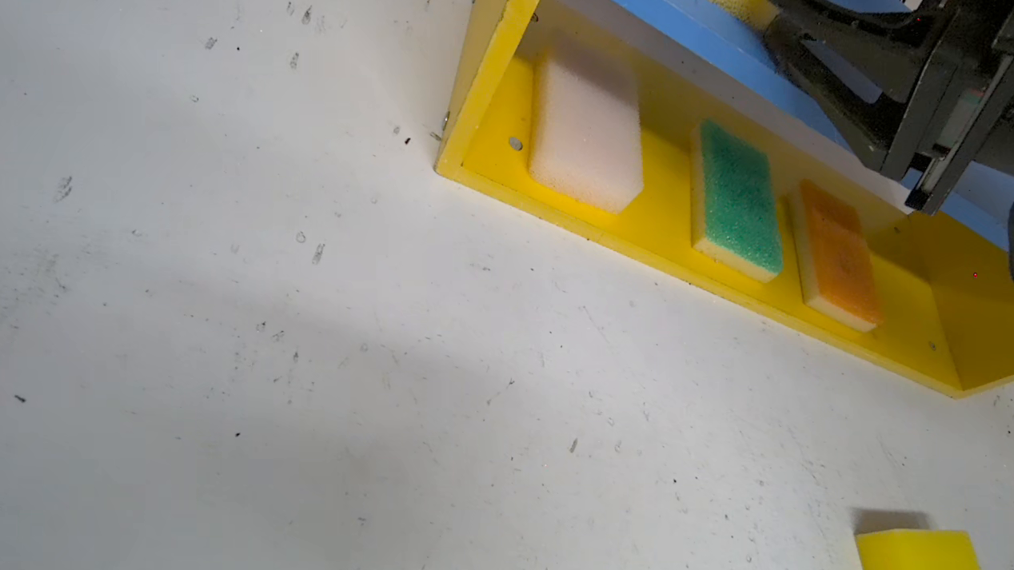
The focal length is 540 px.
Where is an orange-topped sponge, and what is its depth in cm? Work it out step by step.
Position in the image: (835, 261)
Edge pixels: (818, 188), (846, 325)
Size in the image = √((846 - 818)² + (325 - 188)²) = 140 px
True size ≈ 11.8 cm
Depth = focal length × true size / size in the image = 540 × 11.8 / 140 = 45.5 cm
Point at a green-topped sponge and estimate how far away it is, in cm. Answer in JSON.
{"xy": [733, 205], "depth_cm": 39.8}
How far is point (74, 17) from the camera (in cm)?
25.4
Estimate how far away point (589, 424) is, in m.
0.30
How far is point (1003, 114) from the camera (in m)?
0.19
